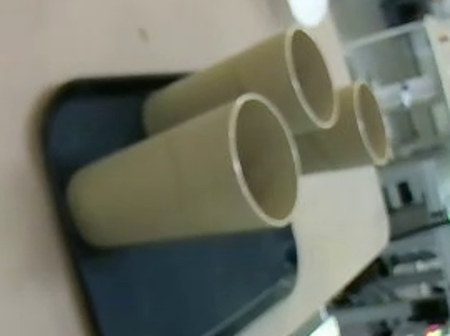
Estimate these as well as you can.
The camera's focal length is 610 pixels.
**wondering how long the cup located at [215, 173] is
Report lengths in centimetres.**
16.6

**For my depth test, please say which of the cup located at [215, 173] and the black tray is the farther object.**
black tray

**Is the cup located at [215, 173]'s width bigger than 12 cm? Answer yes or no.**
No

